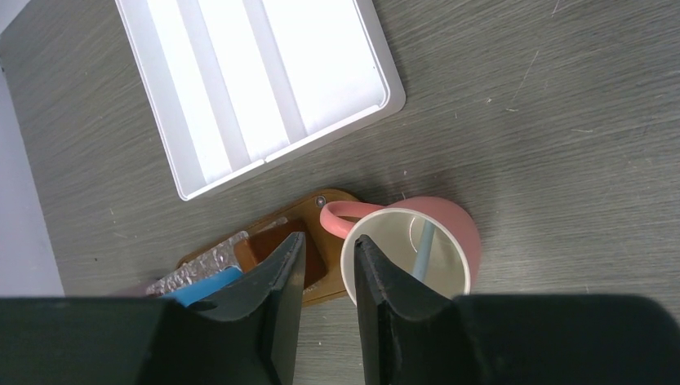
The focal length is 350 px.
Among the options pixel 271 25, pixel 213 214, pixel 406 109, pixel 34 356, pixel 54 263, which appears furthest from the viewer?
pixel 54 263

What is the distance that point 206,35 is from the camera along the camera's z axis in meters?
0.395

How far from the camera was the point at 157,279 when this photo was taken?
51.2cm

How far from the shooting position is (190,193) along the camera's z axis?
39.5 cm

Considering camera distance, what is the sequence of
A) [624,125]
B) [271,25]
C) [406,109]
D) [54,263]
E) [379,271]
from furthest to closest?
1. [54,263]
2. [271,25]
3. [406,109]
4. [624,125]
5. [379,271]

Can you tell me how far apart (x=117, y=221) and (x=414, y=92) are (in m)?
0.494

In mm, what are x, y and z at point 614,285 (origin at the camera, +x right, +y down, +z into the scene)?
(194, 66, 249)

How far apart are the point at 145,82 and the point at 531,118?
1.294ft

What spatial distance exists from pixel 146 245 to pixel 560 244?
1.699 feet

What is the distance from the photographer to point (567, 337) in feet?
0.104

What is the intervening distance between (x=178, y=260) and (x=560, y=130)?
0.466 m

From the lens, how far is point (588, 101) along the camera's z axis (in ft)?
0.795

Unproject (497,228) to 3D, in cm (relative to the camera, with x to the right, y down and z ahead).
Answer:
(12.5, 2.9, 28.1)

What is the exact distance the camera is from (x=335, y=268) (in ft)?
1.076

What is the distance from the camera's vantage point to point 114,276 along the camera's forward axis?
57.1 cm

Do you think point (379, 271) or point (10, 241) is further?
point (10, 241)

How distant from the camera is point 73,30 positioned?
0.528 metres

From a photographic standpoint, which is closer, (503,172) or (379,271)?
(379,271)

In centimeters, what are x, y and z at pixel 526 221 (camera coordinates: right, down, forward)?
(14.2, 2.2, 27.0)

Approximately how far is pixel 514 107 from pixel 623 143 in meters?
0.072

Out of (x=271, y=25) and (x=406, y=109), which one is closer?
(x=406, y=109)

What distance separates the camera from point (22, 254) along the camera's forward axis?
27.11 inches

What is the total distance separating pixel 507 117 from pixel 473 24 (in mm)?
76
